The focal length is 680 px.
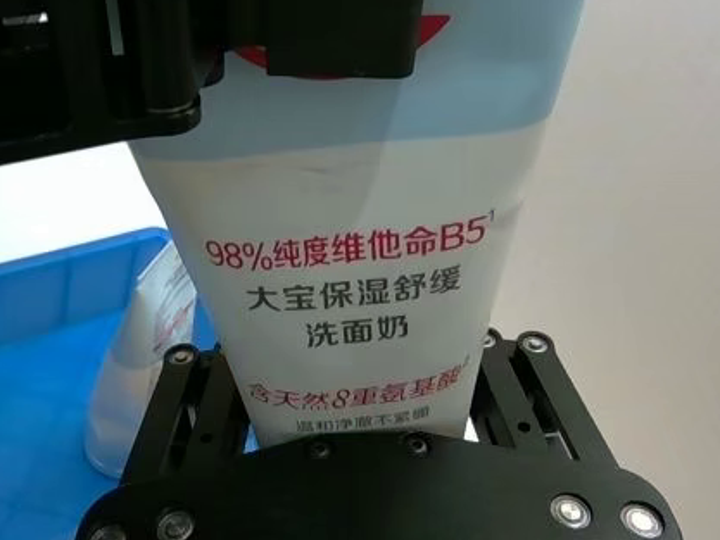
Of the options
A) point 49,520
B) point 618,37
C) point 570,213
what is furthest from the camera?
point 570,213

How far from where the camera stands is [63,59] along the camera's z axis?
68mm

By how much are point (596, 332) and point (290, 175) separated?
42.9cm

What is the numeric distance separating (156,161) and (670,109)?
38.9 cm

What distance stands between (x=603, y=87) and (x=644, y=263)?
4.56 inches

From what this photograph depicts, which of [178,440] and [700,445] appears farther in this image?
[700,445]

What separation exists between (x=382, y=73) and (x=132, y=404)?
0.971ft

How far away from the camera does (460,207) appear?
100 millimetres

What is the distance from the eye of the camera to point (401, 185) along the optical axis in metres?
0.096

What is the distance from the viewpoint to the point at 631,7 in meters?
0.409

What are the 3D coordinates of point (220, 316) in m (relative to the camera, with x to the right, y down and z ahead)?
(-0.023, 0.008, 0.112)

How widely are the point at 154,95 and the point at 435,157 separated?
0.040 metres

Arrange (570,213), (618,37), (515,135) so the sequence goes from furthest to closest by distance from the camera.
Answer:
1. (570,213)
2. (618,37)
3. (515,135)

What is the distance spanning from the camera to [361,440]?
12.6cm

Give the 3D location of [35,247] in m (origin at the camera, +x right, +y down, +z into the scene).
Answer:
(-0.243, -0.017, 0.495)

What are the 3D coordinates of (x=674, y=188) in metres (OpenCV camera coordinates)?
(0.190, -0.050, 0.417)

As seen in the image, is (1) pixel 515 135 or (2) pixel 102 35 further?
(1) pixel 515 135

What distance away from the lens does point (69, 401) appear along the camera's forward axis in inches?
16.17

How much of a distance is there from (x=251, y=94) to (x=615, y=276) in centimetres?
41.8

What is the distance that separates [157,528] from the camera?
0.111 meters

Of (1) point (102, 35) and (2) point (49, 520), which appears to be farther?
(2) point (49, 520)

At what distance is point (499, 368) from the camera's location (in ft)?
0.492

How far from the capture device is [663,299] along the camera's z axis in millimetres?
438
